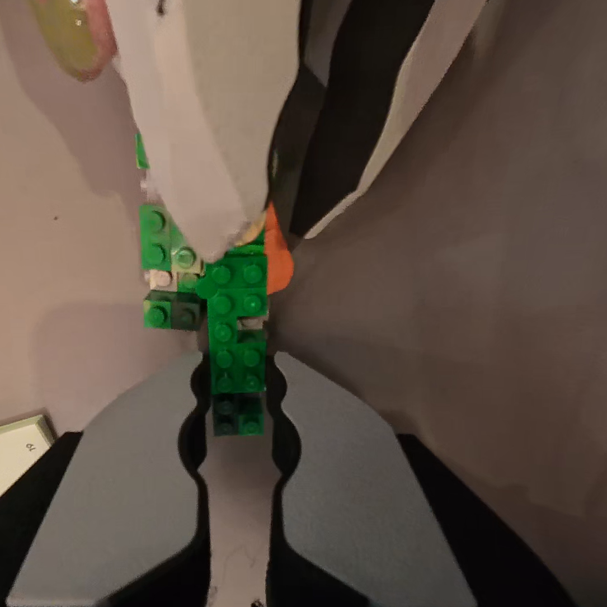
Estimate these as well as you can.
**Question:** what is distance of the spot at [145, 126] to the camera
**Answer:** Roughly 7.6 cm.

**Question:** What's the additional depth of the spot at [460, 448] compared with the spot at [386, 59]?
**Answer:** Roughly 7.6 cm.

**Question:** Which is closer: the spot at [255, 138], the spot at [310, 328]?
**Answer:** The spot at [255, 138].

**Question:** Estimate the true distance between the spot at [386, 59] and the spot at [310, 328].
**Answer:** Roughly 7.6 cm.

